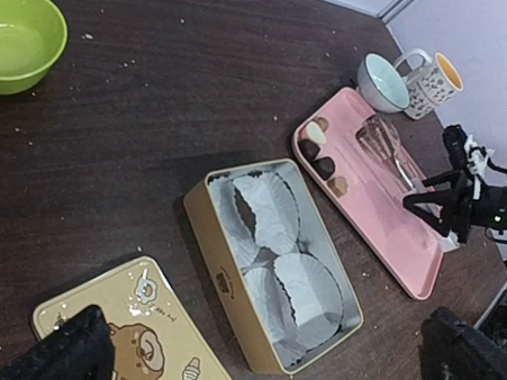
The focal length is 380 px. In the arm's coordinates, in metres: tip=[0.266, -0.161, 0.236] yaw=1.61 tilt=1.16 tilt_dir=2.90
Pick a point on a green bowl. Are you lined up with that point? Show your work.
Green bowl: pixel (5, 30)
Going straight down, the gripper lands at: (108, 353)
Error right in the picture ≈ -0.180 m
Error up in the picture ≈ 0.252 m
Picture right, in the arm's axes = (cos(yaw), sin(yaw)) = (cos(1.61), sin(1.61)) = (-0.039, 0.999)
Picture up, in the arm's axes = (-sin(yaw), cos(yaw)) = (-0.999, -0.039)
Move = error right × picture right + error up × picture up = -0.180 × (-0.039, 0.999) + 0.252 × (-0.999, -0.039) = (-0.245, -0.190) m
Target = tip + move = (0.266, -0.161) + (-0.245, -0.190) = (0.021, -0.351) m
Length of the move = √((-0.245)² + (-0.190)²) = 0.310 m
Lined up (within 0.02 m)? 0.310 ≥ 0.02, so no
